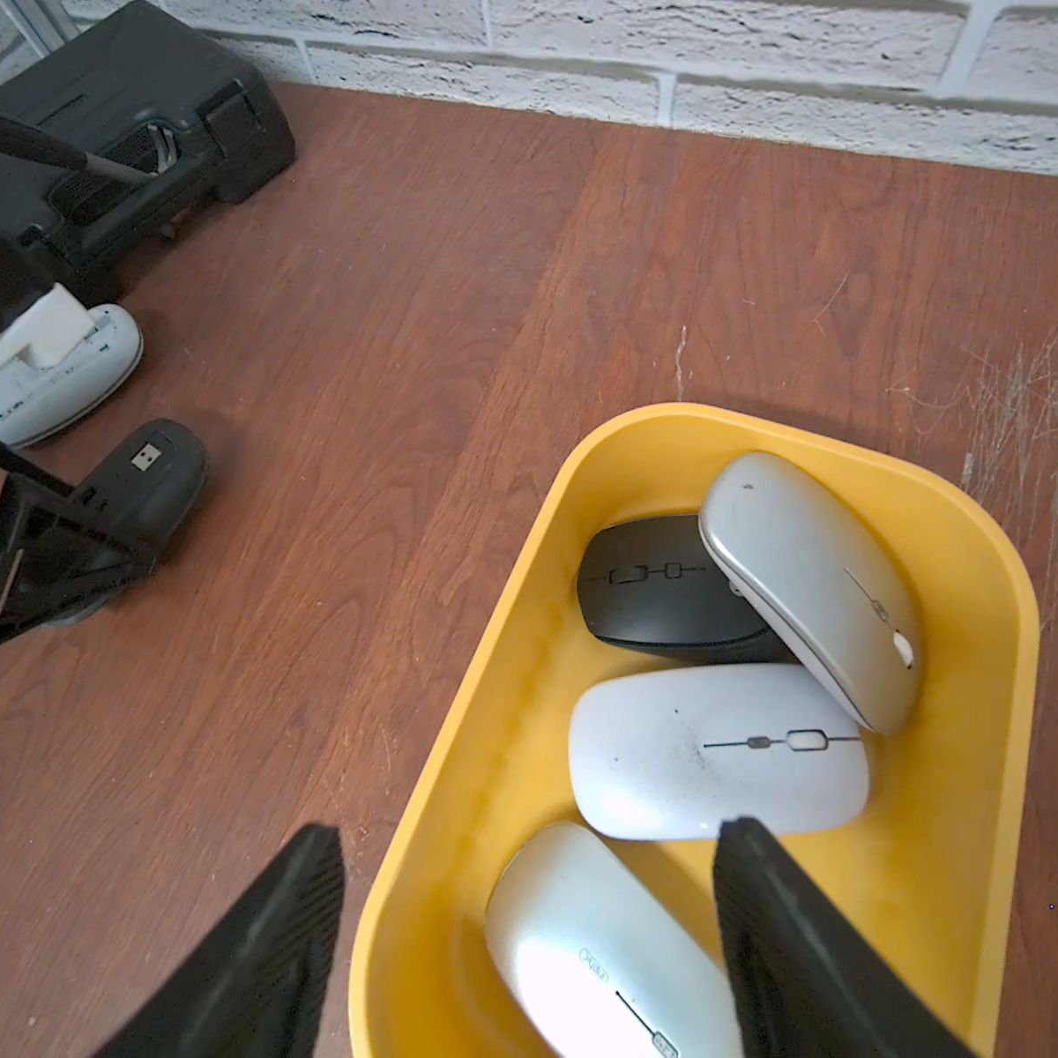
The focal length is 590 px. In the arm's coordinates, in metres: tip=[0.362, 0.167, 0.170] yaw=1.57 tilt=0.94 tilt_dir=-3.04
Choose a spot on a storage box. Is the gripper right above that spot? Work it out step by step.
Storage box: at (686, 416)
Going straight down, the gripper lands at: (585, 849)
Gap right in the image ≈ 0.047 m
Gap up in the image ≈ 0.145 m
Image right, in the arm's axes = (cos(yaw), sin(yaw)) = (cos(1.57), sin(1.57)) = (0.001, 1.000)
Image up, in the arm's axes = (-sin(yaw), cos(yaw)) = (-1.000, 0.001)
Move = gap right × image right + gap up × image up = 0.047 × (0.001, 1.000) + 0.145 × (-1.000, 0.001) = (-0.145, 0.047) m
Target = tip + move = (0.362, 0.167) + (-0.145, 0.047) = (0.217, 0.214) m
Distance to move = √((-0.145)² + 0.047²) = 0.152 m
Lined up (within 0.02 m)? 0.152 ≥ 0.02, so no
